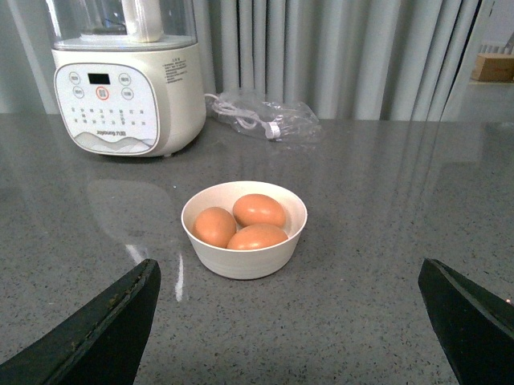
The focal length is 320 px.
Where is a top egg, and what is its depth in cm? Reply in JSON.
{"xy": [252, 208], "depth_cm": 32.3}
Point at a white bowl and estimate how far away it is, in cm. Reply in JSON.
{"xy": [230, 264], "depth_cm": 27.1}
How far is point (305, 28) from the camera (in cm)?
63.7
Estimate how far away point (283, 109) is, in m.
0.613
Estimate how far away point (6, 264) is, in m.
0.310
